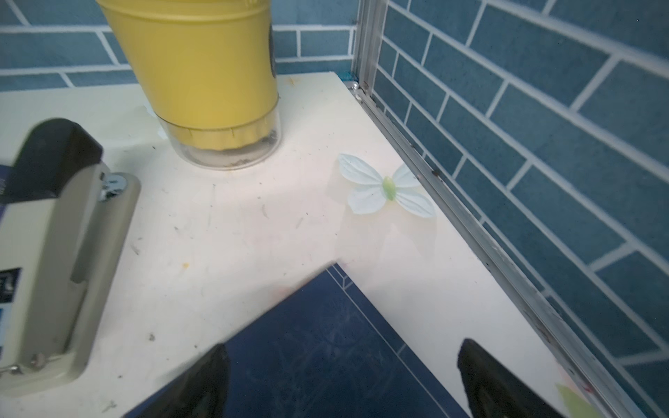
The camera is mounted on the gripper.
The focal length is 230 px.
> Compute the lateral displacement of the corner book at (x=325, y=343) from the center of the fingertips. Answer in inches. Positive means right.
-0.3
> What is the depth gap between the gripper fingertips and the corner book at (x=325, y=343), along the approach direction only (inches)?
1.2
